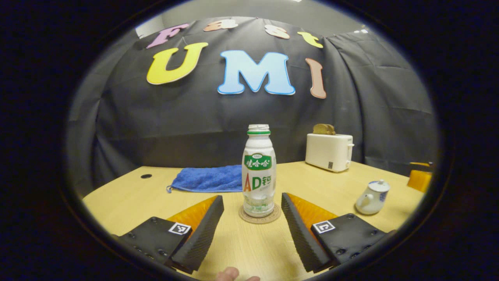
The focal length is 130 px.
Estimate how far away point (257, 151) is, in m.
0.190
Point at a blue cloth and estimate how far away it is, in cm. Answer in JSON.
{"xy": [196, 180], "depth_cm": 33.7}
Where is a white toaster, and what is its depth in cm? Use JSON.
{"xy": [328, 155], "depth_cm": 45.6}
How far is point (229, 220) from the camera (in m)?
0.208
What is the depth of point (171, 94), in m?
0.466
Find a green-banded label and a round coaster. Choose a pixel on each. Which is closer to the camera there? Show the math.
Green-banded label: pixel (257, 161), depth ≈ 19.0 cm
Round coaster: pixel (274, 215), depth ≈ 21.7 cm
Depths: 19.0 < 21.7
Answer: green-banded label
